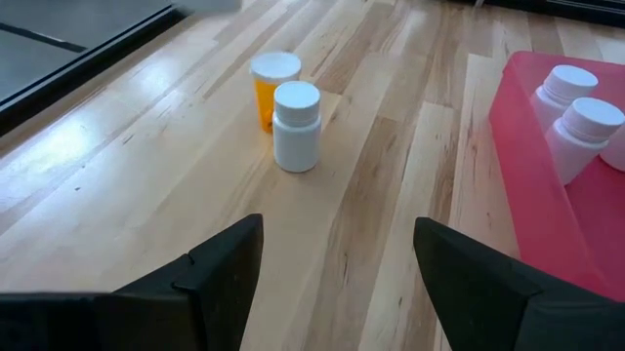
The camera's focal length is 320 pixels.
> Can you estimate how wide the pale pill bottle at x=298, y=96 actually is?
roughly 0.037 metres
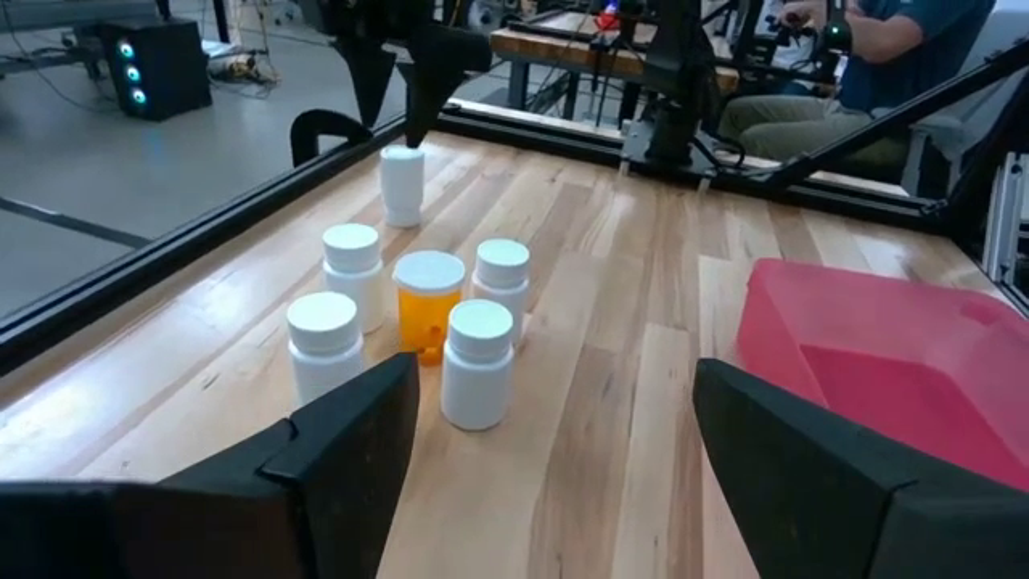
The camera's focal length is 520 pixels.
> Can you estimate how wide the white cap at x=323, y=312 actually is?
roughly 0.032 metres
